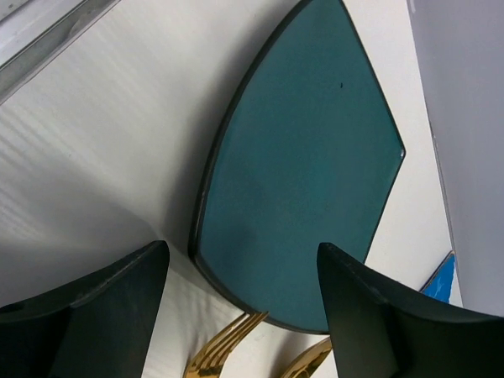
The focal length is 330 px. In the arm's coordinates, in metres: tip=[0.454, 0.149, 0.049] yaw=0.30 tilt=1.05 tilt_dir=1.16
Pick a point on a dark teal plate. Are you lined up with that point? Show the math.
Dark teal plate: at (306, 155)
Where the gripper would land if lowered straight down: (225, 240)
Offset right in the image: about 0.067 m
Offset up in the image: about 0.039 m
Image right, in the arm's axes = (cos(yaw), sin(yaw)) = (cos(0.30), sin(0.30)) = (0.955, 0.296)
Image up, in the arm's axes = (-sin(yaw), cos(yaw)) = (-0.296, 0.955)
Move = offset right * image right + offset up * image up = 0.067 * (0.955, 0.296) + 0.039 * (-0.296, 0.955) = (0.052, 0.057) m
Goal = tip + move = (0.454, 0.149) + (0.052, 0.057) = (0.506, 0.206) m
Length of the move = sqrt(0.052^2 + 0.057^2) = 0.077 m
Lined up (within 0.02 m)? 0.077 >= 0.02, so no
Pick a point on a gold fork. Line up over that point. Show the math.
Gold fork: at (203, 369)
Where the gripper would land if lowered straight down: (225, 240)
Offset right in the image: about -0.002 m
Offset up in the image: about -0.076 m
Image right, in the arm's axes = (cos(yaw), sin(yaw)) = (cos(0.30), sin(0.30)) = (0.955, 0.296)
Image up, in the arm's axes = (-sin(yaw), cos(yaw)) = (-0.296, 0.955)
Move = offset right * image right + offset up * image up = -0.002 * (0.955, 0.296) + (-0.076) * (-0.296, 0.955) = (0.021, -0.073) m
Goal = tip + move = (0.454, 0.149) + (0.021, -0.073) = (0.475, 0.076) m
Length of the move = sqrt(0.021^2 + (-0.073)^2) = 0.076 m
Lined up before moving (within 0.02 m)? 0.076 >= 0.02, so no
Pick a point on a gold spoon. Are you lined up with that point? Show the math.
Gold spoon: at (301, 370)
Where the gripper would land if lowered straight down: (225, 240)
Offset right in the image: about 0.075 m
Offset up in the image: about -0.112 m
Image right, in the arm's axes = (cos(yaw), sin(yaw)) = (cos(0.30), sin(0.30)) = (0.955, 0.296)
Image up, in the arm's axes = (-sin(yaw), cos(yaw)) = (-0.296, 0.955)
Move = offset right * image right + offset up * image up = 0.075 * (0.955, 0.296) + (-0.112) * (-0.296, 0.955) = (0.105, -0.085) m
Goal = tip + move = (0.454, 0.149) + (0.105, -0.085) = (0.559, 0.064) m
Length of the move = sqrt(0.105^2 + (-0.085)^2) = 0.135 m
Lined up (within 0.02 m)? 0.135 >= 0.02, so no
